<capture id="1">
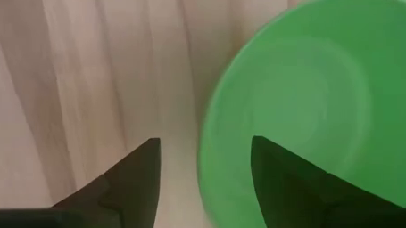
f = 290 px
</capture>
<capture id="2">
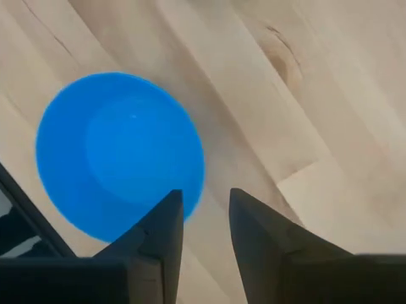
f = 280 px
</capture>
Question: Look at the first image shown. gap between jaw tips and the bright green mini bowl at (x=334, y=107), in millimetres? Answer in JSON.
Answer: {"estimate_mm": 85}

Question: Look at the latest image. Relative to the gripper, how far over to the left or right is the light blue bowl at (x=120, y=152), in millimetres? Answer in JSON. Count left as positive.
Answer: {"left_mm": 62}

